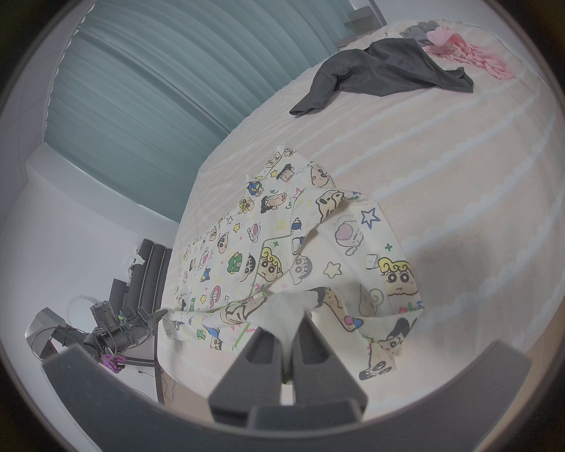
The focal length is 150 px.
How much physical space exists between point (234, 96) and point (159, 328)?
66.72 inches

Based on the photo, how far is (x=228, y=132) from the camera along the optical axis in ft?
4.35

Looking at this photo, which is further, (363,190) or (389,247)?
(363,190)

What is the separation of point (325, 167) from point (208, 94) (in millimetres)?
1467

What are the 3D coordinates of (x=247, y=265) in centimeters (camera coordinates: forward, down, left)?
(26.0, 6.8, 6.0)

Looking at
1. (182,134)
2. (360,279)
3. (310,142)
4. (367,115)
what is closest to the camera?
(360,279)

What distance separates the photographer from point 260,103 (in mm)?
1156

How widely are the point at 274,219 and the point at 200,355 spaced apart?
0.34 m

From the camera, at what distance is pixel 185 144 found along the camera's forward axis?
1.33 m

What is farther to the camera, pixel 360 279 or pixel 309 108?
pixel 309 108

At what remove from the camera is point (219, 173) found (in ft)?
2.29

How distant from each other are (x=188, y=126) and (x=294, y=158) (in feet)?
5.05

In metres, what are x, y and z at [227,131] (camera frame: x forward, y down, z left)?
(1.318, -0.946, 0.549)

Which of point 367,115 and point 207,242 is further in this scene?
point 207,242

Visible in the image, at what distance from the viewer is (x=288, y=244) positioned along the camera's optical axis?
8.82 inches

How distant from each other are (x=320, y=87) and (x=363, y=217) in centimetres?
42.3

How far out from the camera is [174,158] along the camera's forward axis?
1.43 metres

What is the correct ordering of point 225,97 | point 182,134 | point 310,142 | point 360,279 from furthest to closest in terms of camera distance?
point 182,134
point 225,97
point 310,142
point 360,279

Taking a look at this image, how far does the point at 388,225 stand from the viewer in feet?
0.50

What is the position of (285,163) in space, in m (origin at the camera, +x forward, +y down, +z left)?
(0.336, -0.144, -0.007)

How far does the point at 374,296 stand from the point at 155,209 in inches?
106.33

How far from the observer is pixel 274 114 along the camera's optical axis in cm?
61.0

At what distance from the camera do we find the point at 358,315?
13.3 centimetres
